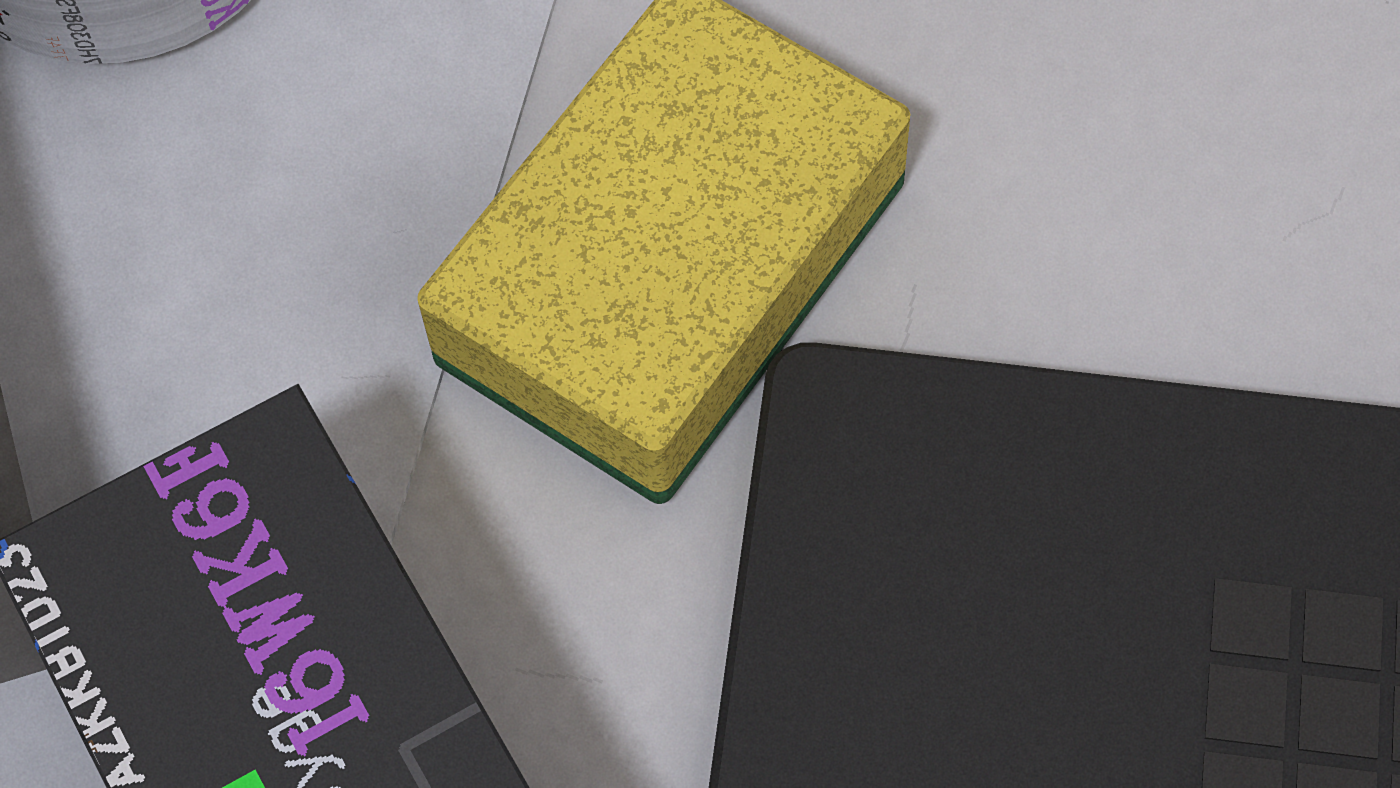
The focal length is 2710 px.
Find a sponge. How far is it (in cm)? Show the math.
Location: (666, 239)
Endpoints: (525, 421), (803, 47)
Apparent span = √((803 - 525)² + (421 - 47)²) = 466 px
Actual span ≈ 10.3 cm
Depth = focal length · actual span / apparent span = 2710 · 10.3 / 466 = 59.9 cm
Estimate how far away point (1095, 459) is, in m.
0.583
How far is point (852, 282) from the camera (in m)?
0.616
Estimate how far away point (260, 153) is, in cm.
63.0
